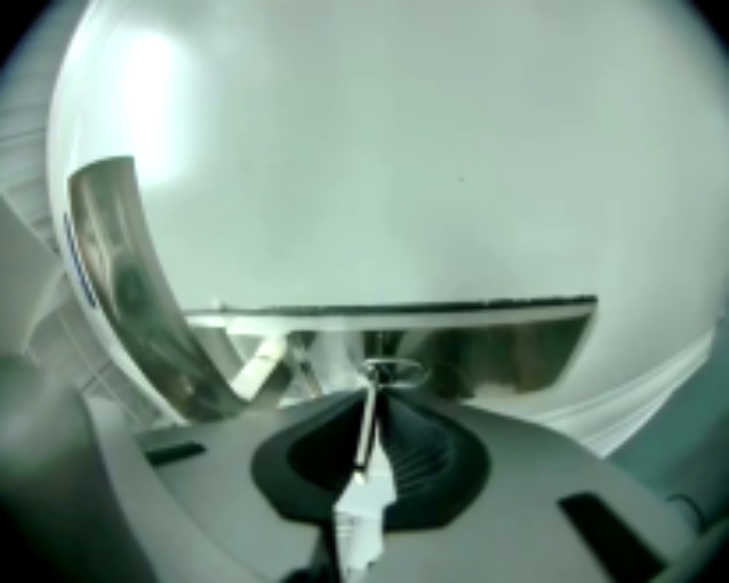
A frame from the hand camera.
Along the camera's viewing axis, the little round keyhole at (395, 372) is 11.4 centimeters out.
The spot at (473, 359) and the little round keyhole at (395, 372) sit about 4.9 centimeters from each other.
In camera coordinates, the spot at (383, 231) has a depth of 8.4 centimeters.
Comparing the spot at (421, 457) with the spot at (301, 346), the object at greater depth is the spot at (301, 346).
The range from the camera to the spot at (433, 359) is 9.5 centimeters.
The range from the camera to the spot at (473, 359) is 9.0 centimeters.
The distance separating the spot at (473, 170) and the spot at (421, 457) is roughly 12.4 centimeters.
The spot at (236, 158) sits 8.0 centimeters from the camera.
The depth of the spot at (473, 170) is 6.5 centimeters.
